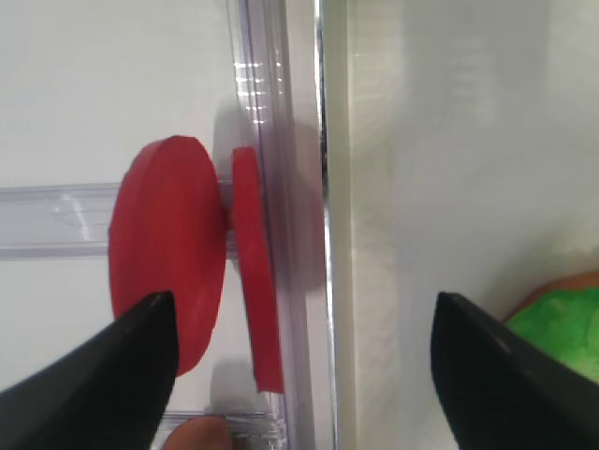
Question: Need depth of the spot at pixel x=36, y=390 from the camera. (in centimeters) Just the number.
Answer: 7.4

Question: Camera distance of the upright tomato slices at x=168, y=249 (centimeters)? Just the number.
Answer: 13.9

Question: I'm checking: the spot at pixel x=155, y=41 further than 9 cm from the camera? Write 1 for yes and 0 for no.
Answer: 1

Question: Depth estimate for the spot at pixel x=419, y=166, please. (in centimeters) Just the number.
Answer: 19.0

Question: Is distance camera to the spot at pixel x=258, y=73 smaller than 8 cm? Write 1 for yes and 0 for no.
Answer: 0

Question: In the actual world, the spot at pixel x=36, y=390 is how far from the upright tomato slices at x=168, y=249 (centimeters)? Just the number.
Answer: 6.7

